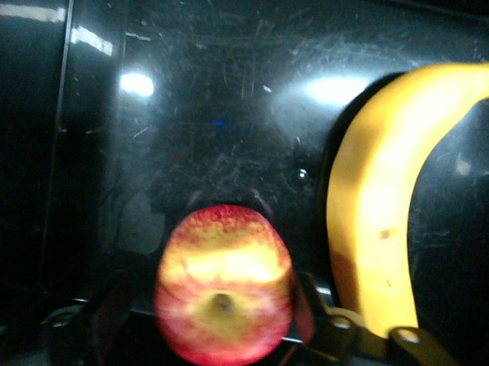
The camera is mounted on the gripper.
(1) Quick one: depth of the apple at (223,290) in centimetres?
Solution: about 13.2 cm
(2) gripper cam: up or down to line up with the apple at (223,290)?
Solution: up
(3) Could you tell me how far to the left or right the apple at (223,290) is from the fingers in centimetres?
Solution: right: 0.7 cm
